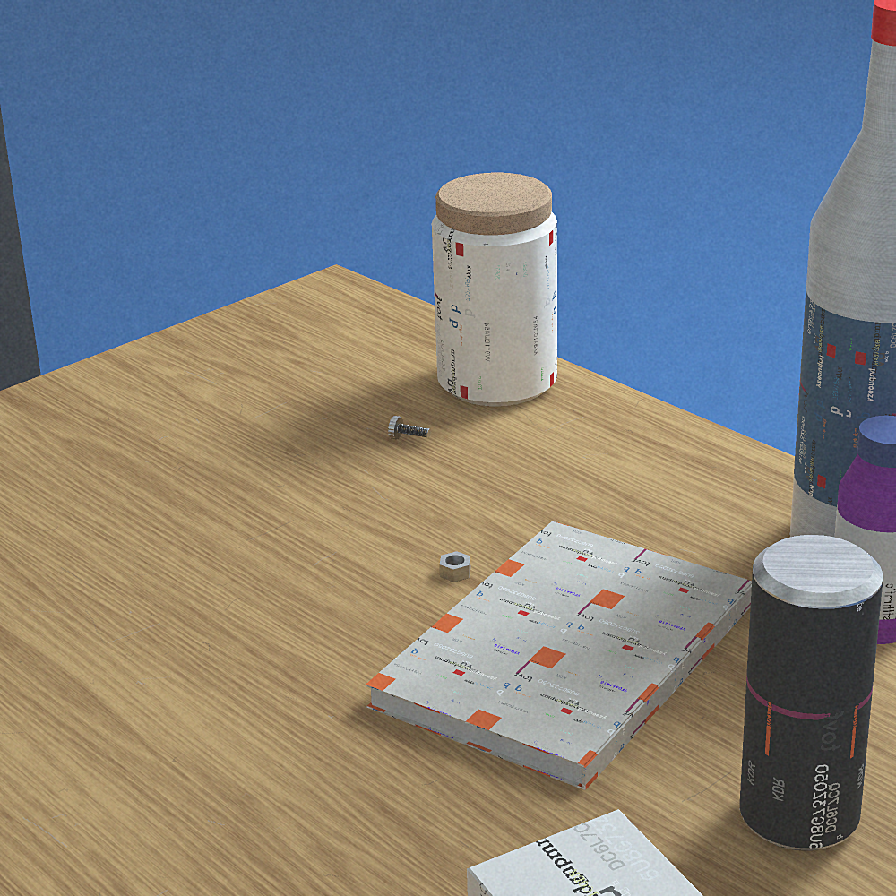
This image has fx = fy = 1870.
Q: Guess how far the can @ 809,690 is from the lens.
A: around 77.3 cm
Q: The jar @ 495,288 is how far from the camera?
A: around 115.1 cm
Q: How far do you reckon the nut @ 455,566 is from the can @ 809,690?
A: around 28.4 cm
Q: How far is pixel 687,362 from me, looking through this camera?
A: around 283.6 cm
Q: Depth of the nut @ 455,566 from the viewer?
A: around 101.5 cm
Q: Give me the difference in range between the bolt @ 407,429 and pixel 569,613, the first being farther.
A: around 19.3 cm
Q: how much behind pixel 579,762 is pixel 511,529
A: around 20.9 cm
